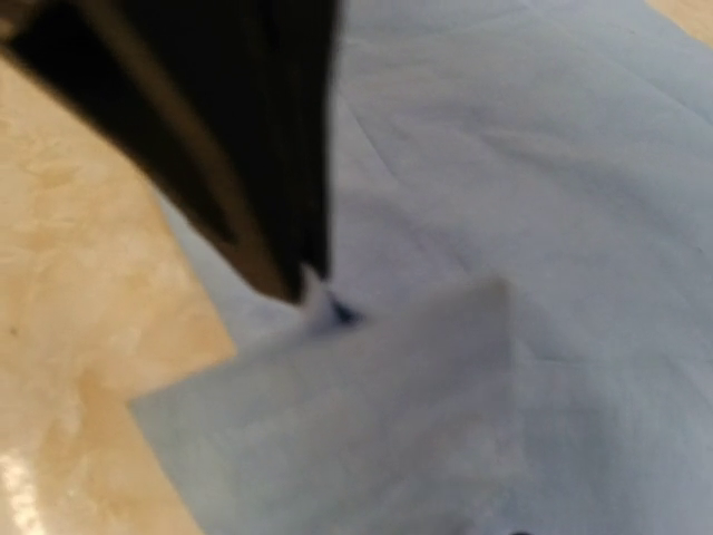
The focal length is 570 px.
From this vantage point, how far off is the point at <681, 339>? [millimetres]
Around 189 mm.
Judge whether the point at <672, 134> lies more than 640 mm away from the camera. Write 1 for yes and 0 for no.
0
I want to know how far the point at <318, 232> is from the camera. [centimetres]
The camera is 9.2 cm from the point at <318, 232>.
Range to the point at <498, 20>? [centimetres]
Roughly 32.0 cm from the viewpoint.
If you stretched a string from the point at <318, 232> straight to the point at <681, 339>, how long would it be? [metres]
About 0.162 m, straight-line.
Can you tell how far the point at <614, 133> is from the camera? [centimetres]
I'd say 26.1 cm.
